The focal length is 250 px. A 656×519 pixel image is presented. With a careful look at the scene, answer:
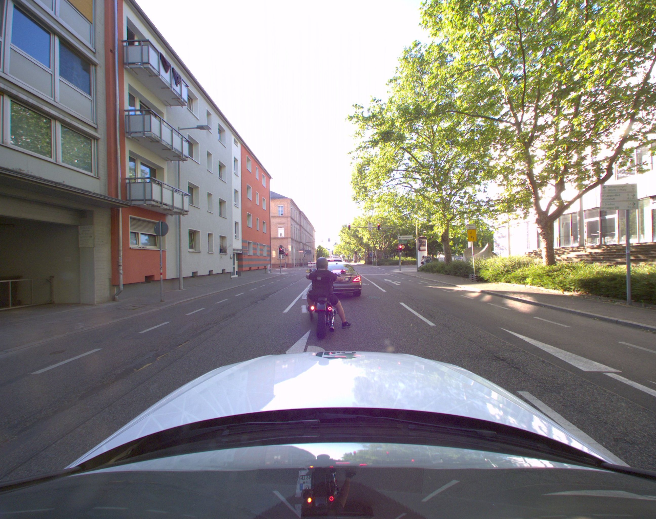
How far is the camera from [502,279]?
509 inches

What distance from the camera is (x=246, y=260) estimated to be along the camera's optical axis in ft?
76.4

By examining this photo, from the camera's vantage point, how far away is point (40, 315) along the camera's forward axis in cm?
718

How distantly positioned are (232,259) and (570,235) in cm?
3021

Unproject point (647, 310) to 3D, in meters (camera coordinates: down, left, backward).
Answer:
(1.35, -8.30, -6.47)

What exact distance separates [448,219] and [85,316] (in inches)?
877

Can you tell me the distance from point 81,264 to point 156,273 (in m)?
2.86

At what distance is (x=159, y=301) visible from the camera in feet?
32.4

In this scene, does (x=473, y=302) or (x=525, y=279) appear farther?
(x=525, y=279)

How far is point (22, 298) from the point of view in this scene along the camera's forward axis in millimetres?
9074

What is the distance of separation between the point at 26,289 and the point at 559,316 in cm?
1757

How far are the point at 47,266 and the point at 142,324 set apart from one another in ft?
20.4

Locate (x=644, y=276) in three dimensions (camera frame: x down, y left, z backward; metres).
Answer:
(0.54, -9.26, -7.29)

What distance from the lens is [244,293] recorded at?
12.2m

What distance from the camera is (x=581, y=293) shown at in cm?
883

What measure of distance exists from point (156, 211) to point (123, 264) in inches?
119

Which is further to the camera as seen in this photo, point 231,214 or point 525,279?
point 231,214

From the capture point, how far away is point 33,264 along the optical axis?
29.8 ft

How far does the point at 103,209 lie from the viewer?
363 inches

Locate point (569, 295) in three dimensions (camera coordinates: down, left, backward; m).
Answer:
(1.35, -8.57, -8.86)

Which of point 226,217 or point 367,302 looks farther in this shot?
point 226,217

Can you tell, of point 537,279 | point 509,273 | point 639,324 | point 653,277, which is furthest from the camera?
point 509,273

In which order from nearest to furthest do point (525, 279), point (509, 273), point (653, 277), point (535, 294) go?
point (653, 277) < point (535, 294) < point (525, 279) < point (509, 273)
